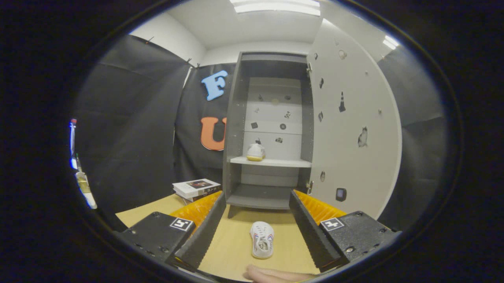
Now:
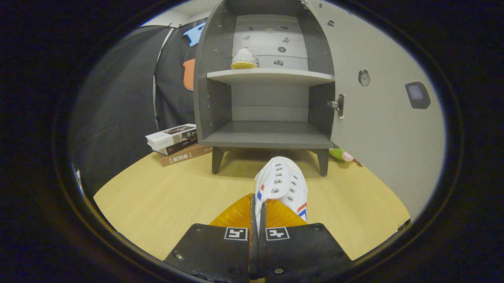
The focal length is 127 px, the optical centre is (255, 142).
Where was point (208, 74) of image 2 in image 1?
[230, 160]
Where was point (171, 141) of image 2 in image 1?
[196, 193]
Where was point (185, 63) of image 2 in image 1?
[202, 120]
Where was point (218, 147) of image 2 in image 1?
[233, 205]
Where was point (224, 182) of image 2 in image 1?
[235, 224]
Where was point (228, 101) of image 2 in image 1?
[239, 170]
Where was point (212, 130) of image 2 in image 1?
[230, 194]
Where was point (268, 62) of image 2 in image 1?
[271, 139]
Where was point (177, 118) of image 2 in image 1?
[192, 168]
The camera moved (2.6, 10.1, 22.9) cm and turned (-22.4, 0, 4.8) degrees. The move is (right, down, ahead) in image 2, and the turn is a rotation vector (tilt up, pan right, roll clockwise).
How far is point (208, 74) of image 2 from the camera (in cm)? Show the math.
Same point in image 1: (230, 160)
Lens distortion: too large to triangulate
Depth ≈ 28.9 cm
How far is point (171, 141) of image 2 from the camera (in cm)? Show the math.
Same point in image 1: (196, 193)
Lens distortion: too large to triangulate
Depth ≈ 39.5 cm
